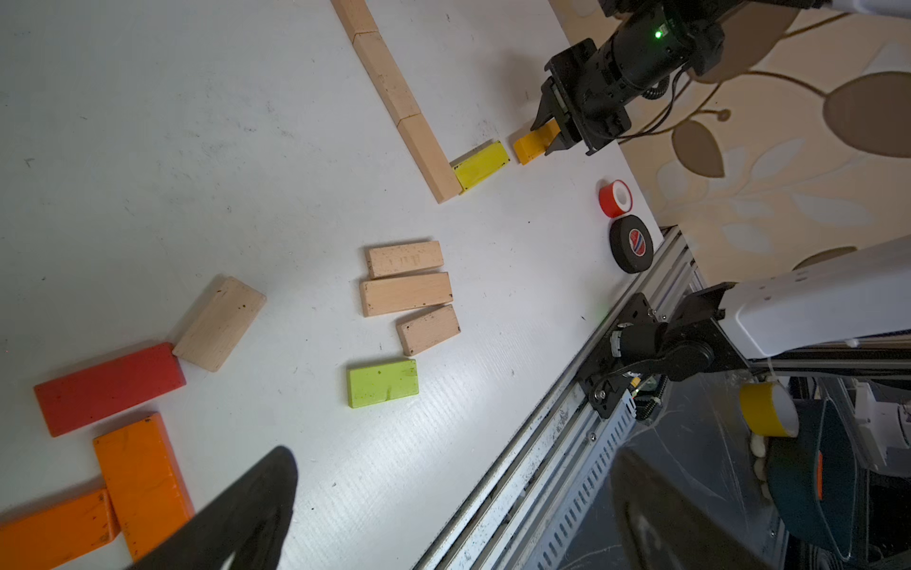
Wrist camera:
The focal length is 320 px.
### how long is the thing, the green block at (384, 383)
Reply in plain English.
Measured along its longest side, the green block at (384, 383) is about 5.8 cm.

